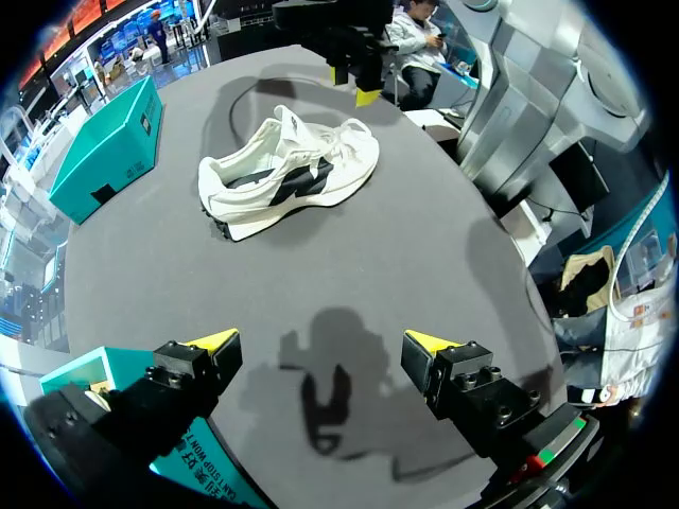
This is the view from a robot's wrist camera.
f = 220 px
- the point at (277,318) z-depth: 10.9 in
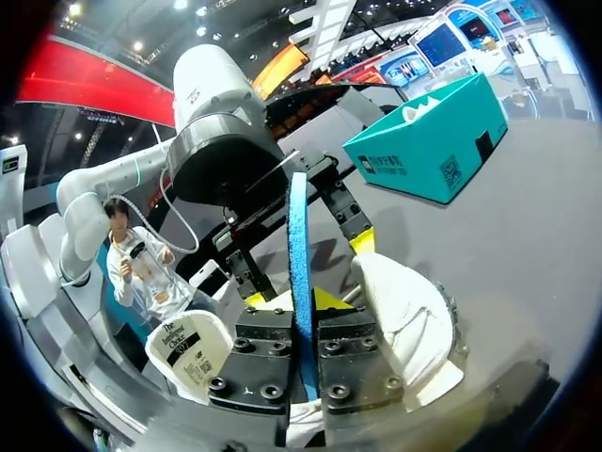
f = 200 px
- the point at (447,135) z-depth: 8.9 in
